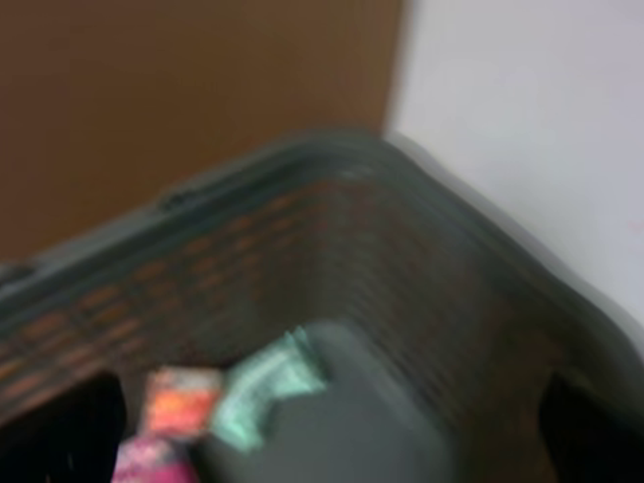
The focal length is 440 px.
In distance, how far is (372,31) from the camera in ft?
1.724

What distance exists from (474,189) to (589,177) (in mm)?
166

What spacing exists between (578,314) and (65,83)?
40.3 cm

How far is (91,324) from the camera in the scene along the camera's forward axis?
0.996 ft

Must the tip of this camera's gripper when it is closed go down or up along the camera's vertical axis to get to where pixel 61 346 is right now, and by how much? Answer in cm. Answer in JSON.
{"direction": "down", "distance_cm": 3.9}

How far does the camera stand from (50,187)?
38.9cm

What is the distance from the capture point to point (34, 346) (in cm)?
28.8

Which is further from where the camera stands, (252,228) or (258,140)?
(258,140)

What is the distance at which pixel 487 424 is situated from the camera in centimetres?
34.8

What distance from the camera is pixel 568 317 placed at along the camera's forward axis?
25.1cm

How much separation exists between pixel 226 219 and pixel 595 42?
37.3 cm

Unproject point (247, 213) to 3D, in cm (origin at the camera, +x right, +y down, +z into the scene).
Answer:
(-5.4, -2.0, 32.2)

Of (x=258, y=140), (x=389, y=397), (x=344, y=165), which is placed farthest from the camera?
(x=258, y=140)

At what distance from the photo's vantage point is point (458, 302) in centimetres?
32.2

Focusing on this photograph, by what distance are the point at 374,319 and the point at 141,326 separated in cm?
22.1

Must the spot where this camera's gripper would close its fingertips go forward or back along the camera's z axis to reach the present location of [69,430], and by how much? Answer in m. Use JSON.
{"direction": "back", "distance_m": 0.019}

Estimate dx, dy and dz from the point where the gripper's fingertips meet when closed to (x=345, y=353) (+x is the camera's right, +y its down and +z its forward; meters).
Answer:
(0.025, 0.090, 0.387)

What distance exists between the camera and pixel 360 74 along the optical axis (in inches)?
21.98

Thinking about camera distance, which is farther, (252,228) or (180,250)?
(252,228)

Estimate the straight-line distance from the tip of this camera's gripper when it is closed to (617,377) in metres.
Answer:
0.213

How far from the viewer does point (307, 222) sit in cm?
36.7

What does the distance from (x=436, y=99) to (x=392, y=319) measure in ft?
1.083

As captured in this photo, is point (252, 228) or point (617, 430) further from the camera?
point (252, 228)

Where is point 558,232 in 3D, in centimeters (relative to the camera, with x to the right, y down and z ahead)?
(29.2, -1.1, 52.9)

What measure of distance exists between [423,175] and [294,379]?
0.243m

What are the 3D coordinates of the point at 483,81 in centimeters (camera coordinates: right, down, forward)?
(19.3, -19.1, 51.3)

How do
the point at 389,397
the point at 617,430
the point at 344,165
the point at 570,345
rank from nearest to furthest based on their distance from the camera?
the point at 617,430, the point at 570,345, the point at 344,165, the point at 389,397
